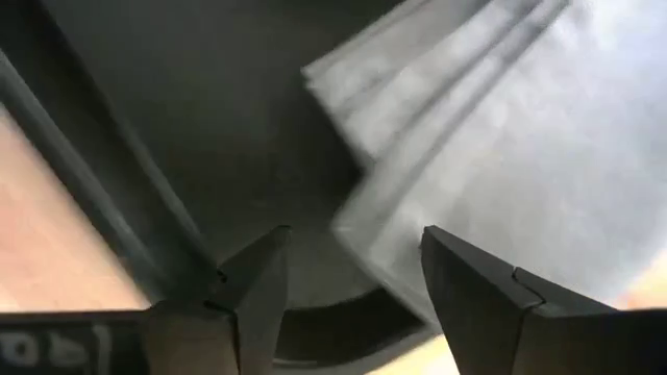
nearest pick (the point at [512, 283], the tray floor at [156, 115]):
point at [512, 283]
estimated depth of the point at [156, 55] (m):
0.126
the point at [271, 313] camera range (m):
0.082
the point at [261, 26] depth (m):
0.127
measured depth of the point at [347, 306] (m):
0.145
